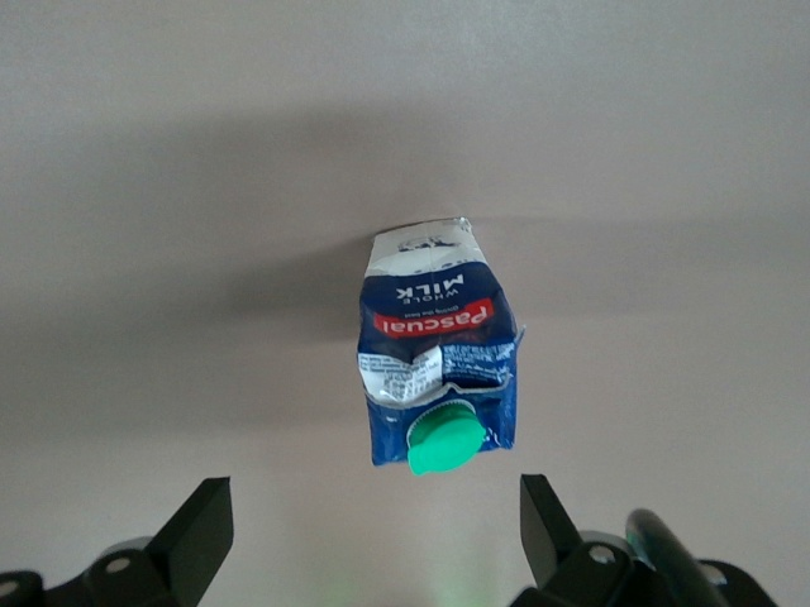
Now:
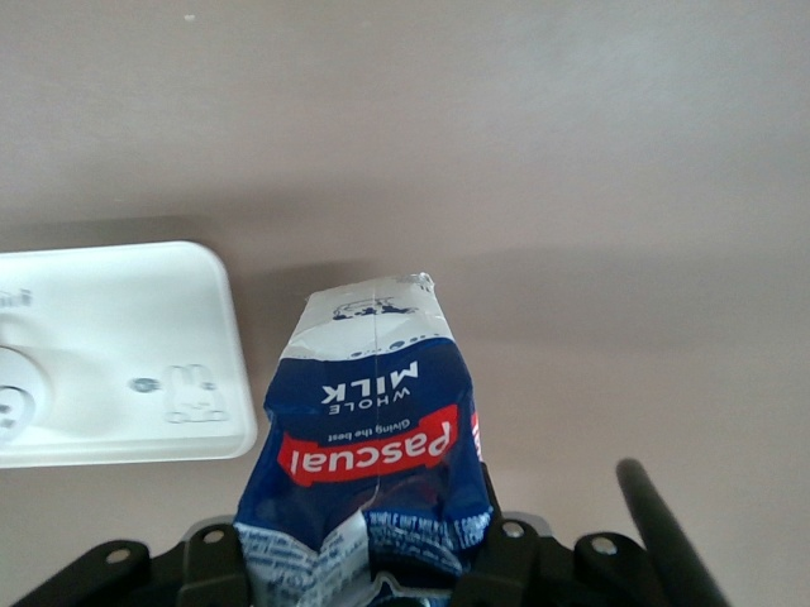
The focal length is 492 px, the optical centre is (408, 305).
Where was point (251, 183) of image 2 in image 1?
out of view
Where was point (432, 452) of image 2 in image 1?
moved
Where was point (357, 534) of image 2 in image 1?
moved
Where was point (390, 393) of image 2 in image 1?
moved
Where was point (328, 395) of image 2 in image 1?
moved
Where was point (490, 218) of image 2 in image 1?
[130, 225]
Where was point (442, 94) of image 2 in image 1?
[28, 85]
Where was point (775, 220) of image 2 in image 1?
[444, 218]
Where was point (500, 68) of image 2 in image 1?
[87, 54]
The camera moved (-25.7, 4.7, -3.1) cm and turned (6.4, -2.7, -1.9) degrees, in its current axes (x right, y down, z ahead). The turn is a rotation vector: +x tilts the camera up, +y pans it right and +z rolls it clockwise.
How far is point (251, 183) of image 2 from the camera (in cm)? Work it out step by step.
Same point in image 1: out of view, so can't triangulate
Depth by eye ~ 40.5 cm
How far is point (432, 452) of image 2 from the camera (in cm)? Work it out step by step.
Same point in image 1: it moved, so can't triangulate
Depth by eye ~ 12.7 cm
